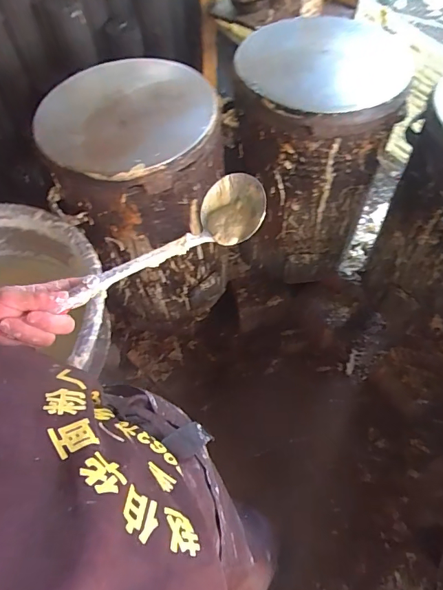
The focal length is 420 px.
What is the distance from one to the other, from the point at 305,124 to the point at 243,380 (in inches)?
34.77

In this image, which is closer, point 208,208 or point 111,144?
point 208,208

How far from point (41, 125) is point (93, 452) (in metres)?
0.75

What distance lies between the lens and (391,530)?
117.5cm

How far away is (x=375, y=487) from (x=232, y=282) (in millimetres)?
776

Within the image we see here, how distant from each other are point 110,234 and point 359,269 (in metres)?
0.79

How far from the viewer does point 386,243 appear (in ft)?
3.63

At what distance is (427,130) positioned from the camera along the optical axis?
0.90m

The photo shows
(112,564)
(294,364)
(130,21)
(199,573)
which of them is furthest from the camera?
(294,364)

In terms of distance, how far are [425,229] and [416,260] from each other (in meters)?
0.09

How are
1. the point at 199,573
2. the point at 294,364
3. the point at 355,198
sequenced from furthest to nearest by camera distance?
1. the point at 294,364
2. the point at 355,198
3. the point at 199,573

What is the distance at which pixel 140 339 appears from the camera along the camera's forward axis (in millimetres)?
1350

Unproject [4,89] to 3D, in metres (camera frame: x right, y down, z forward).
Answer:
(-0.593, -0.562, 1.134)

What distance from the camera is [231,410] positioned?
1392 millimetres

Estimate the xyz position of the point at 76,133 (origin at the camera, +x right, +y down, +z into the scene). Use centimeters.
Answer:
(-28.7, -31.9, 82.1)

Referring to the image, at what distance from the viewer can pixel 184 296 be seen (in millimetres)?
1180

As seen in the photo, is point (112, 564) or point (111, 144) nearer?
point (112, 564)

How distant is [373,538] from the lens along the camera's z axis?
3.854 feet

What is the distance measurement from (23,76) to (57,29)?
163 mm

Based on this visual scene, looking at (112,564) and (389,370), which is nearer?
(112,564)

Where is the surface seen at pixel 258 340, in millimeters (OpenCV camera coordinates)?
(137, 168, 1523)

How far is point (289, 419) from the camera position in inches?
54.08

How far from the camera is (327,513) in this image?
4.038ft
